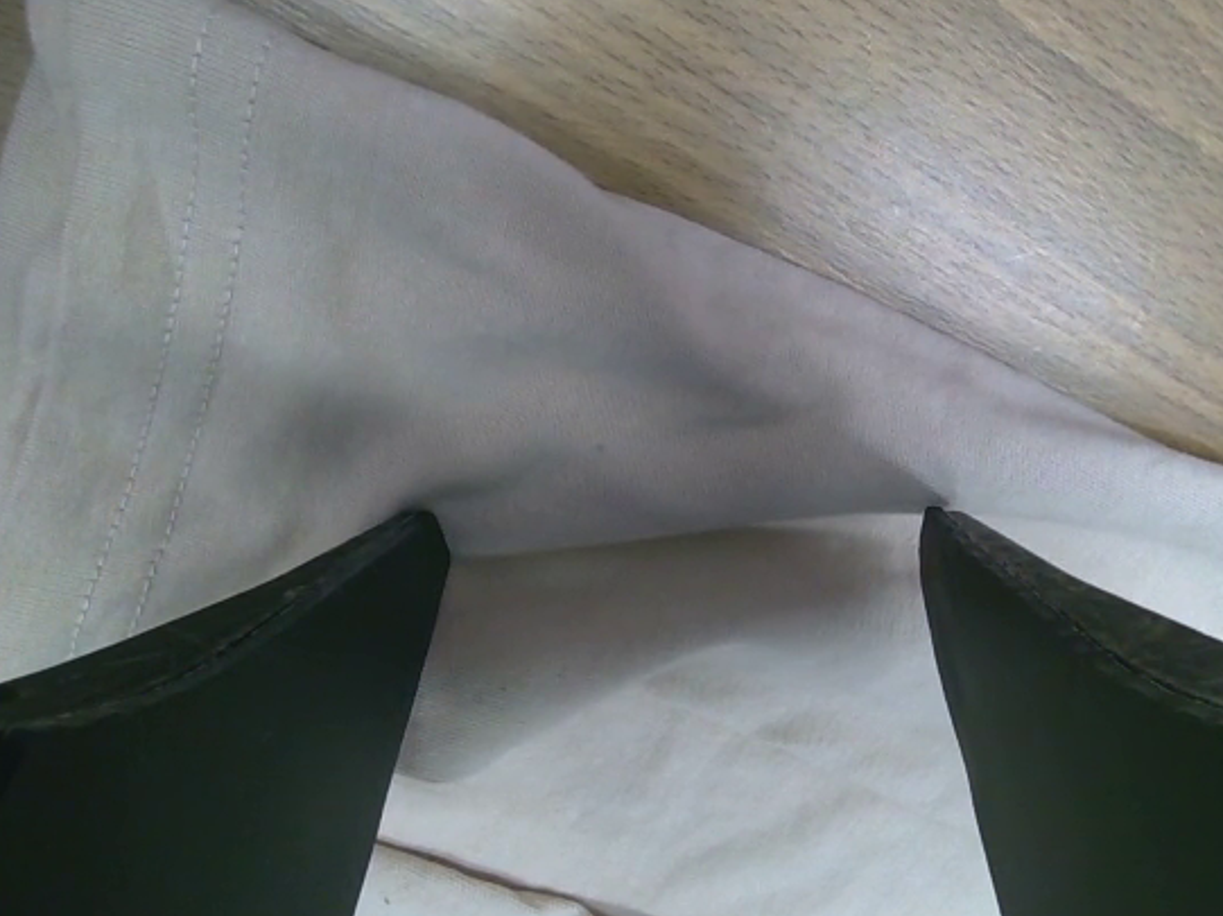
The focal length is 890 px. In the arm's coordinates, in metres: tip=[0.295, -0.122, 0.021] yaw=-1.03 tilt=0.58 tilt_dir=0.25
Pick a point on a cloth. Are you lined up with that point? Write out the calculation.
Cloth: pixel (297, 306)
Where the gripper would land: (670, 505)
Offset right in the picture ≈ -0.058 m
Offset up in the picture ≈ 0.039 m
Picture right, in the arm's axes = (cos(yaw), sin(yaw)) = (cos(-1.03), sin(-1.03)) = (0.515, -0.857)
Picture up, in the arm's axes = (-sin(yaw), cos(yaw)) = (0.857, 0.515)
Move = offset right · picture right + offset up · picture up = -0.058 · (0.515, -0.857) + 0.039 · (0.857, 0.515) = (0.004, 0.070) m
Goal = tip + move = (0.295, -0.122) + (0.004, 0.070) = (0.299, -0.052) m
Length of the move = √(0.004² + 0.070²) = 0.070 m
Lined up (within 0.02 m)? 0.070 ≥ 0.02, so no
